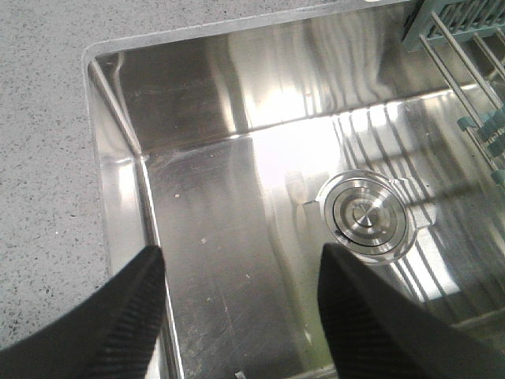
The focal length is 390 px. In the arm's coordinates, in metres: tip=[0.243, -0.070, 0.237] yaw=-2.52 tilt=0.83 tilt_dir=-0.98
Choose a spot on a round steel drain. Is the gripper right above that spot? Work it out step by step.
Round steel drain: at (365, 215)
Spot straight below the gripper: (224, 340)
Error right in the image ≈ 0.186 m
Error up in the image ≈ 0.156 m
Image right, in the arm's axes = (cos(yaw), sin(yaw)) = (cos(-2.52), sin(-2.52)) = (-0.813, -0.582)
Image up, in the arm's axes = (-sin(yaw), cos(yaw)) = (0.582, -0.813)
Move = error right × image right + error up × image up = 0.186 × (-0.813, -0.582) + 0.156 × (0.582, -0.813) = (-0.060, -0.235) m
Target = tip + move = (0.243, -0.070) + (-0.060, -0.235) = (0.183, -0.305) m
Distance to move = √((-0.060)² + (-0.235)²) = 0.243 m
Lined up (within 0.02 m)? 0.243 ≥ 0.02, so no
